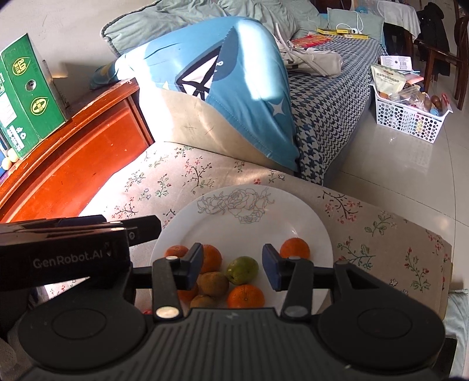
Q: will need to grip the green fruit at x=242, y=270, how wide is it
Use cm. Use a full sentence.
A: The green fruit at x=242, y=270 is roughly 3.2 centimeters across.
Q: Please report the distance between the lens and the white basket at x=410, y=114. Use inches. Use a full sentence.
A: The estimated depth of the white basket at x=410, y=114 from the camera is 27.2 inches.
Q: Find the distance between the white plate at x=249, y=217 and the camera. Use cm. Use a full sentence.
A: Along the camera's viewing axis, the white plate at x=249, y=217 is 26.5 centimeters out.
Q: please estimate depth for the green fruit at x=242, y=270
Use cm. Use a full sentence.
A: Seen from the camera, the green fruit at x=242, y=270 lies at a depth of 19.7 centimeters.
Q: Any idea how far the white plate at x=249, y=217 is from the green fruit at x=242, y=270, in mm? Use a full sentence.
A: From the white plate at x=249, y=217 to the green fruit at x=242, y=270 it is 82 millimeters.
